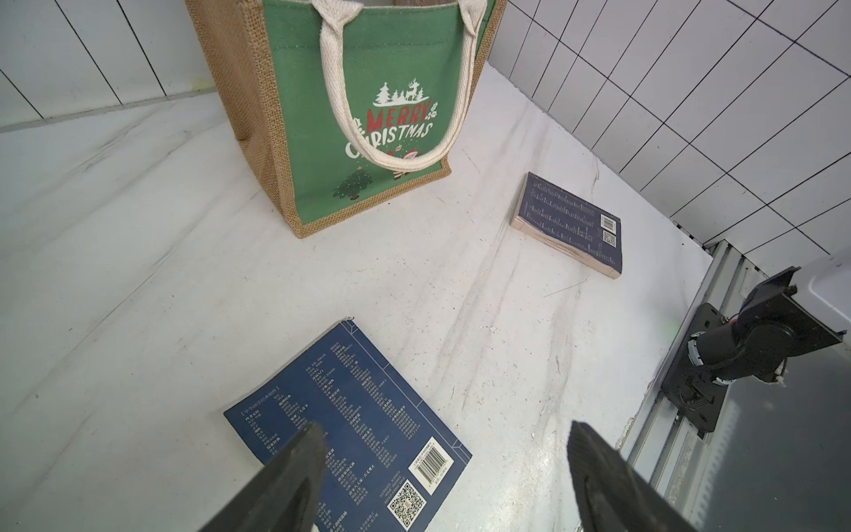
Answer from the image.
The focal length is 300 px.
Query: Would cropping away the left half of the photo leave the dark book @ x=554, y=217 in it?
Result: yes
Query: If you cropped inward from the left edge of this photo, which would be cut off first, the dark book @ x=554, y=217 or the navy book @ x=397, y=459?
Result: the navy book
